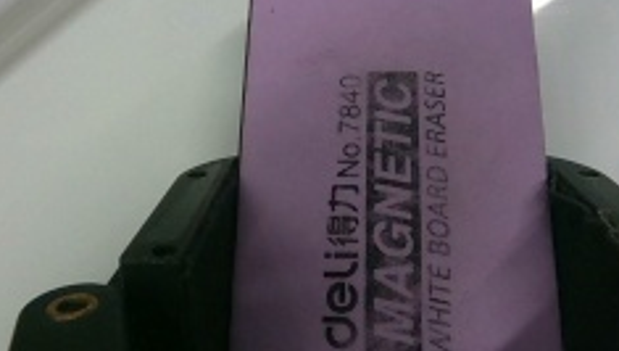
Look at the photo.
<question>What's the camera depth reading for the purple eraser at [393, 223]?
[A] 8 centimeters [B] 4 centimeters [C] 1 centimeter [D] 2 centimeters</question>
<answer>A</answer>
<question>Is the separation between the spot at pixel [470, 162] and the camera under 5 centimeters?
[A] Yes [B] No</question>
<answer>B</answer>
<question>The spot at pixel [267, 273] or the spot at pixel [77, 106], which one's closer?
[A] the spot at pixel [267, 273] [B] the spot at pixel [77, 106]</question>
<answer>A</answer>
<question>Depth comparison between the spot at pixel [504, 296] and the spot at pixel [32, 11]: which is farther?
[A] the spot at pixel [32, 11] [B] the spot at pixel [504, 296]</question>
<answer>A</answer>
